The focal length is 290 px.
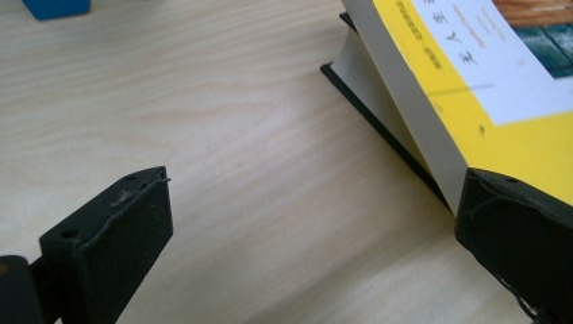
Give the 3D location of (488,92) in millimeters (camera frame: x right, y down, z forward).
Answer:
(79, -27, 113)

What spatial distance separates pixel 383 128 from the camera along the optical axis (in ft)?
0.533

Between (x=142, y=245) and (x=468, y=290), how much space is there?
0.136m

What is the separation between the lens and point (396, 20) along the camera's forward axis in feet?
0.407

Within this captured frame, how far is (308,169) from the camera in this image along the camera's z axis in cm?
14.6

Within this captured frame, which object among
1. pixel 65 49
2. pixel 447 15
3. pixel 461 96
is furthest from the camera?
pixel 65 49

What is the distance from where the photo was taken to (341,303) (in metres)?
0.120

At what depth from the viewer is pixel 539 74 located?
12.3 cm

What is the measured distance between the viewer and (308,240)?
13.0 cm

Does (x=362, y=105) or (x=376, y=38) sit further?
(x=362, y=105)

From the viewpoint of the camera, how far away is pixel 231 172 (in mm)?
139

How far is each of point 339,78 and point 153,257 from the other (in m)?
0.139

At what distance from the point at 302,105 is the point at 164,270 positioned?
4.16 inches

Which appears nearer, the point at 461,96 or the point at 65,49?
the point at 461,96

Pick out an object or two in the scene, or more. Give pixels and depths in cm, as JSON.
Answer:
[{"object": "yellow book", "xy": [514, 128], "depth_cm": 10.7}]

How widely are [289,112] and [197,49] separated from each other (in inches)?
2.66

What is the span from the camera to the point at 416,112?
0.112m

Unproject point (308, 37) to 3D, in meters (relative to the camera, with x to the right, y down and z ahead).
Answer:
(0.015, -0.082, 0.192)
